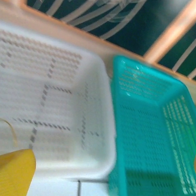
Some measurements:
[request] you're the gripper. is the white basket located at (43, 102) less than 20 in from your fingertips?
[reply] Yes
